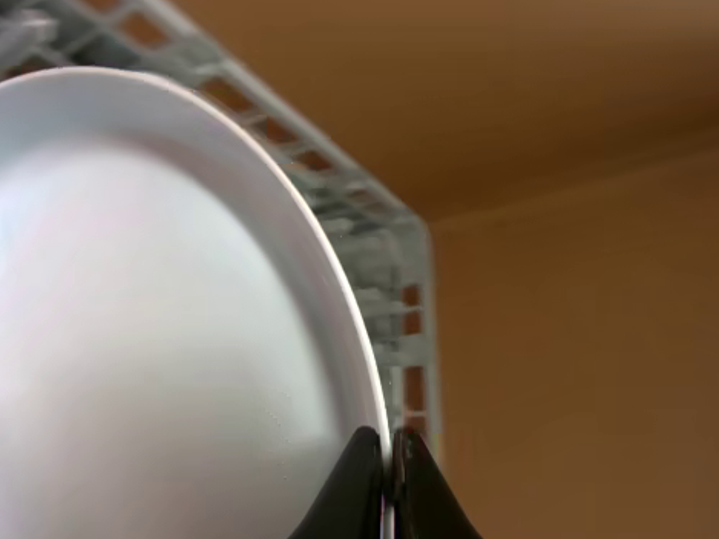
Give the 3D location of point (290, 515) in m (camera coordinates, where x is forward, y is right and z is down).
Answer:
(0.111, -0.015, 0.055)

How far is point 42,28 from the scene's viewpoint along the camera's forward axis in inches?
9.54

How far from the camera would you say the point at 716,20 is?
0.442m

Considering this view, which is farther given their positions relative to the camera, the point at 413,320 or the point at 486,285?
the point at 486,285

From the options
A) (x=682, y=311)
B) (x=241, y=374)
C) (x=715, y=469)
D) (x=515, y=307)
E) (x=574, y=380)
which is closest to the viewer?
(x=241, y=374)

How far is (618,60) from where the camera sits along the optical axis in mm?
494

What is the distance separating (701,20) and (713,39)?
0.105 ft

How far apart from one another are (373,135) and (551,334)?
36.0cm

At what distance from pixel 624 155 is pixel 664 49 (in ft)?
0.640

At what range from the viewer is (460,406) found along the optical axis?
0.717 meters

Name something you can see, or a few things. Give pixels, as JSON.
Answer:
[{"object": "plate", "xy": [131, 329]}]

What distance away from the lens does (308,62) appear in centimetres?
50.9

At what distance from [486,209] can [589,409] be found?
324 mm

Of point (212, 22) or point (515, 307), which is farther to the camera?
point (515, 307)

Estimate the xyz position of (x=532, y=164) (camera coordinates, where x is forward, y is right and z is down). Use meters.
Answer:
(0.670, 0.239, -0.144)

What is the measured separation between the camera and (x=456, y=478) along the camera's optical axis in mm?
696

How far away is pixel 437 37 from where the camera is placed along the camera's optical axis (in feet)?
1.563

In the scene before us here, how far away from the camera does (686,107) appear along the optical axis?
1.833ft
